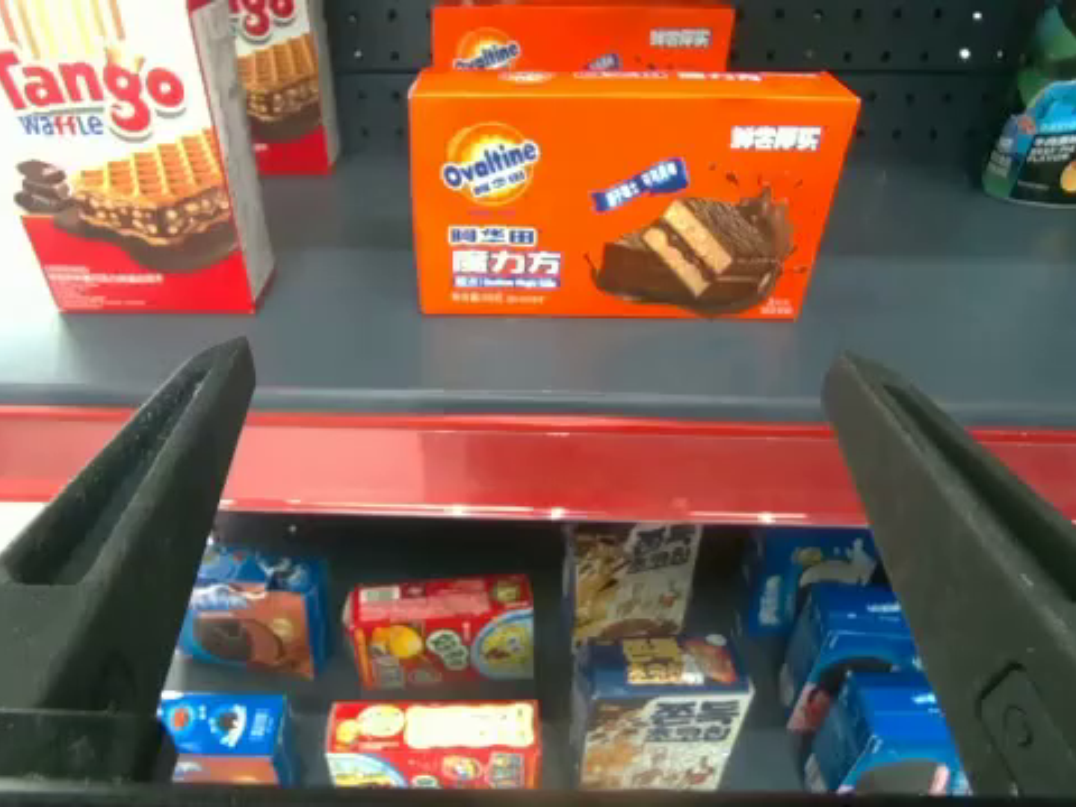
Q1. Tell me the distance from the viewpoint to the orange box at pixel [622, 191]. [cm] Just the number.
A1. 29.5

Q2. Would the orange box at pixel [622, 191] go between two walls 8 cm apart? Answer yes or no.
A2. no

Q3. What is the length of the orange box at pixel [622, 191] at its widest or tallest, whichever is longer in cm? Just the number.
A3. 16.6

